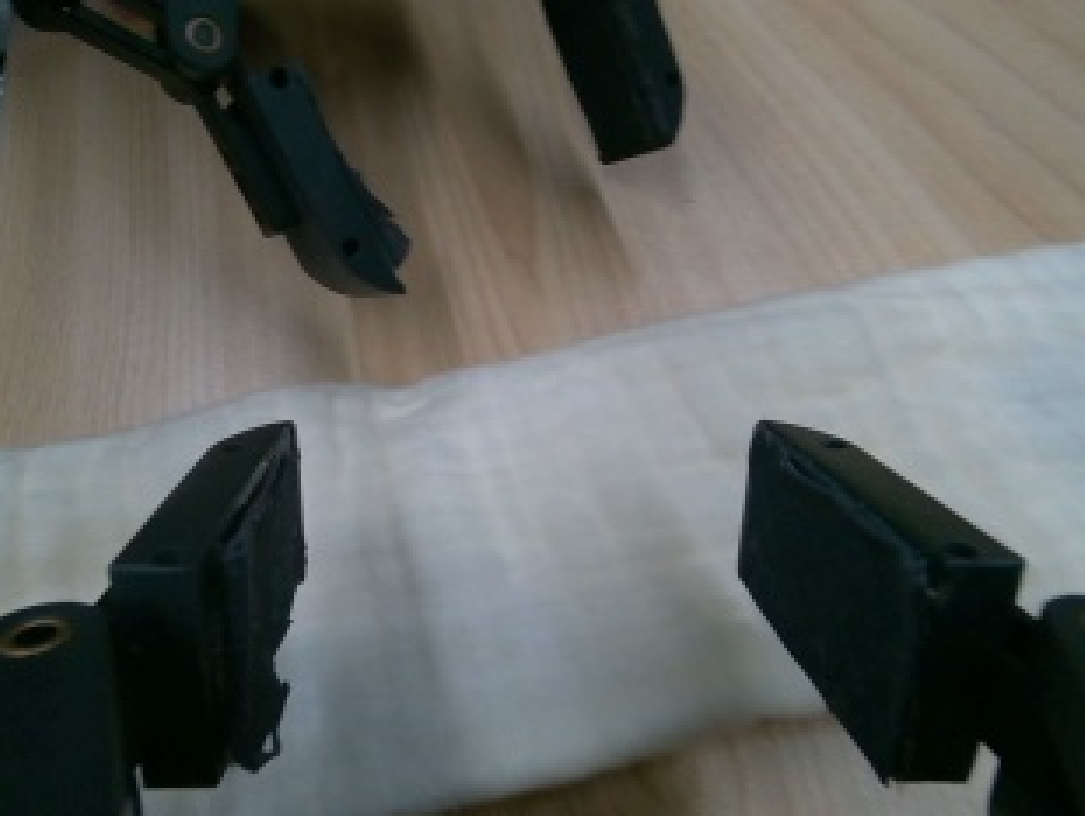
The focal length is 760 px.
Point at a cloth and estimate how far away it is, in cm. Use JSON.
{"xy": [526, 639], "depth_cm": 12.5}
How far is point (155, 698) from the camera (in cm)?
6.5
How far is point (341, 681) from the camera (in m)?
0.124
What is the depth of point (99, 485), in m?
0.145
